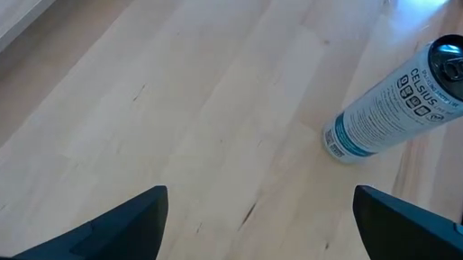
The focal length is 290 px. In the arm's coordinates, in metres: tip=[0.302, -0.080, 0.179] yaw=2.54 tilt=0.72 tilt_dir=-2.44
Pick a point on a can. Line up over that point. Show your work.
Can: pixel (442, 85)
Where the gripper would land: (199, 230)
Gap right in the picture: about 0.141 m
Gap up in the picture: about 0.083 m
Picture right, in the arm's axes = (cos(yaw), sin(yaw)) = (cos(2.54), sin(2.54)) = (-0.824, 0.566)
Picture up, in the arm's axes = (-sin(yaw), cos(yaw)) = (-0.566, -0.824)
Move = gap right * picture right + gap up * picture up = 0.141 * (-0.824, 0.566) + 0.083 * (-0.566, -0.824) = (-0.163, 0.011) m
Goal = tip + move = (0.302, -0.080) + (-0.163, 0.011) = (0.139, -0.069) m
Length of the move = sqrt((-0.163)^2 + 0.011^2) = 0.163 m
Lined up before moving (within 0.02 m)? 0.163 >= 0.02, so no
